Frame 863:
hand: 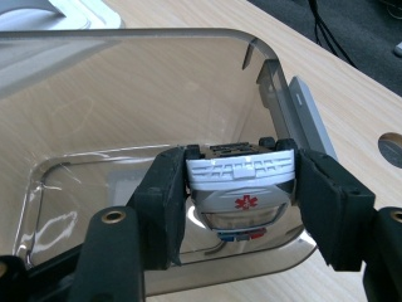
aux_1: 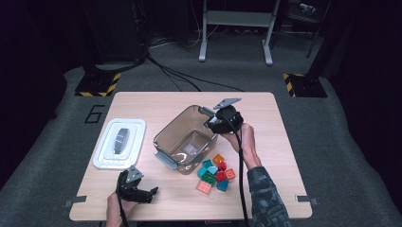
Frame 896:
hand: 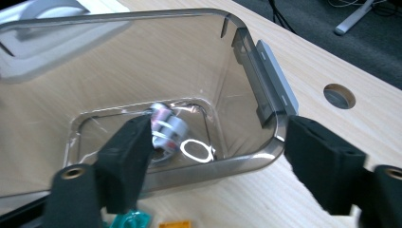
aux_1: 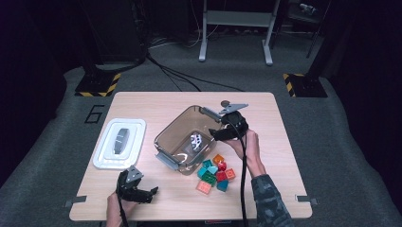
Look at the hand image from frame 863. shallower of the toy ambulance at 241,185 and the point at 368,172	the toy ambulance at 241,185
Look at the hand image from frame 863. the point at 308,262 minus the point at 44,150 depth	-4 cm
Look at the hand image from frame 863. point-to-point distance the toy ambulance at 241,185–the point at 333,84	33 cm
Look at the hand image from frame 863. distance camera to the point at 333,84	35 cm
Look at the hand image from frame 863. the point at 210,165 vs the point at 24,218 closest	the point at 210,165
